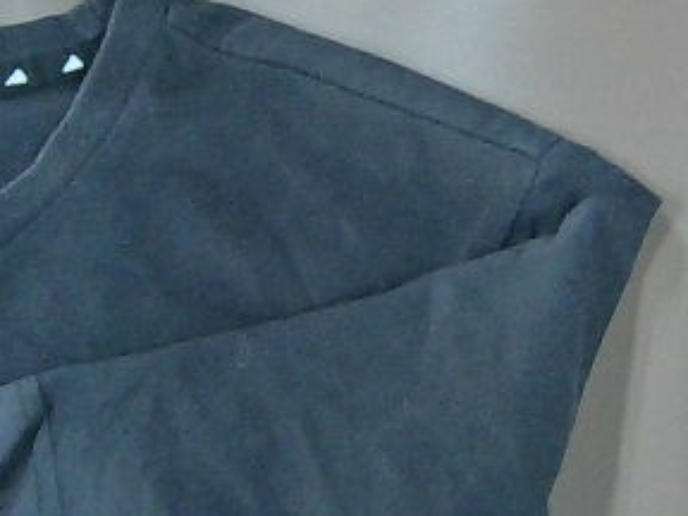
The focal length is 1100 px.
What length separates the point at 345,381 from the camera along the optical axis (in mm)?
284

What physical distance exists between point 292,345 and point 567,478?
0.08 meters

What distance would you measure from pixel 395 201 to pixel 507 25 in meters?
0.07

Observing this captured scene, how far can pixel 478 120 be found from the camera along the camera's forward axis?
30.6 cm

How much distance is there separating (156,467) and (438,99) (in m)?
0.13

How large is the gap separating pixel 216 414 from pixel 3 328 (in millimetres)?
69

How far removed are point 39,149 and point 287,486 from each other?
0.413ft

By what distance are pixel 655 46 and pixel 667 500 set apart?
0.414 ft

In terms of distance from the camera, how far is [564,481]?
291mm

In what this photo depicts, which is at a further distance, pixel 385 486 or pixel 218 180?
pixel 218 180

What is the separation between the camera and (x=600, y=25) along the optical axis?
32.4cm

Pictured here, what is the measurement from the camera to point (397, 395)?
0.918ft

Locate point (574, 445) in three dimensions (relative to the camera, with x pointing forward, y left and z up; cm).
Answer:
(29.3, -6.0, -4.9)

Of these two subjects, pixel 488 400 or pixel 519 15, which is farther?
pixel 519 15

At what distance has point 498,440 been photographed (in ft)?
0.89

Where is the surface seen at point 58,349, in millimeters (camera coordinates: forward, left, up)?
(302, 79, -26)

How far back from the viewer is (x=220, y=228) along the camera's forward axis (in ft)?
1.00

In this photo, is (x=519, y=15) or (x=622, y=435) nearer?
(x=622, y=435)

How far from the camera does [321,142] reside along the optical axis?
0.31 metres

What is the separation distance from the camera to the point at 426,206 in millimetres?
300

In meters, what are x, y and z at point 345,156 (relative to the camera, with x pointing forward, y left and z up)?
(0.308, 0.000, 0.028)
